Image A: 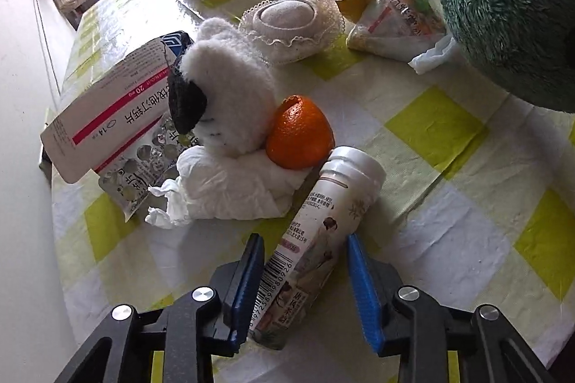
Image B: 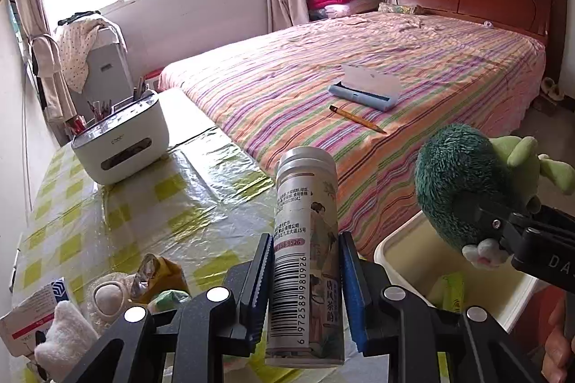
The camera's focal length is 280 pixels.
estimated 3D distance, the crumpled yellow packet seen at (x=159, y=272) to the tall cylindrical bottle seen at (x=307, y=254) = 19.7 centimetres
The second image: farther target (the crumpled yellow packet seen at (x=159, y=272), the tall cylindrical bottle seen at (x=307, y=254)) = the crumpled yellow packet
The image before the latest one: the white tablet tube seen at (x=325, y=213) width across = 2.8 centimetres
